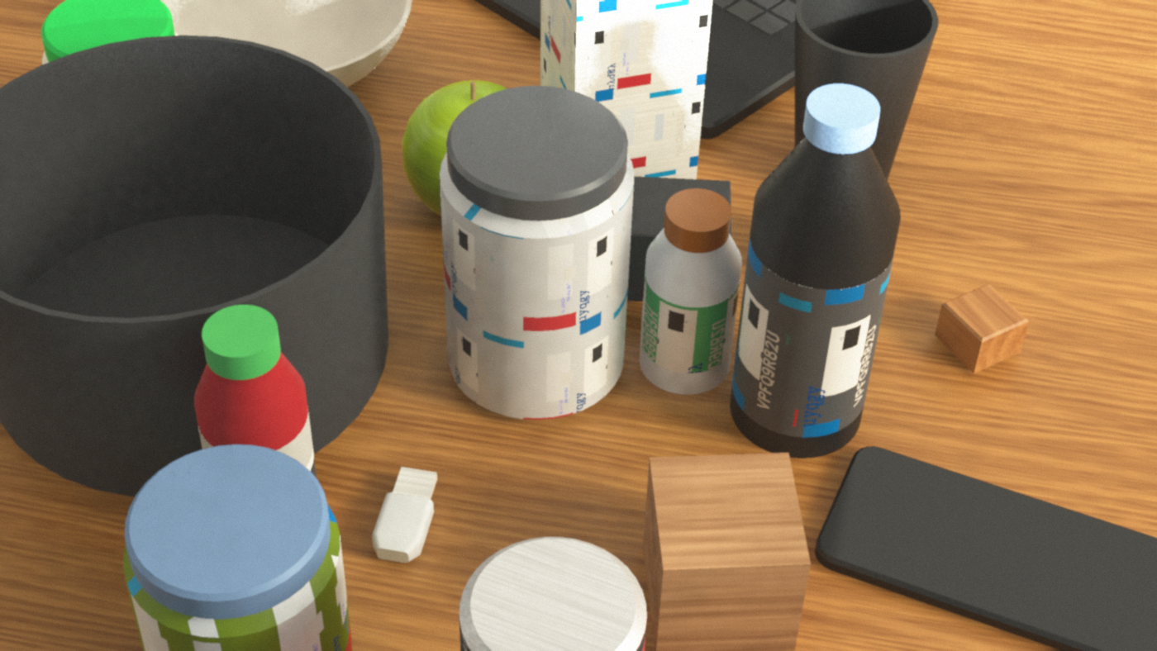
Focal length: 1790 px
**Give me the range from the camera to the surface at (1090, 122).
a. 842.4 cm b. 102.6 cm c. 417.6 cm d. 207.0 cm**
b. 102.6 cm

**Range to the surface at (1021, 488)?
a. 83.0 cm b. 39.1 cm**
a. 83.0 cm

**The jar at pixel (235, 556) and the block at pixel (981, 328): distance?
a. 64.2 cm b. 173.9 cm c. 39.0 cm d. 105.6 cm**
c. 39.0 cm

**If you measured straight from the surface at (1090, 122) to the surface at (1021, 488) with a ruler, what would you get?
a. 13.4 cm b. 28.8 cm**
b. 28.8 cm

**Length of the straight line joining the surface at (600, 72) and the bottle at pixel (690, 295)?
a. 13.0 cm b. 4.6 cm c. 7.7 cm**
a. 13.0 cm

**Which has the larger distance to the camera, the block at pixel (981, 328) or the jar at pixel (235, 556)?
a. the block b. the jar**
a. the block

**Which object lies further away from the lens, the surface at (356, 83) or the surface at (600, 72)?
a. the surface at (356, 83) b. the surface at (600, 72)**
a. the surface at (356, 83)

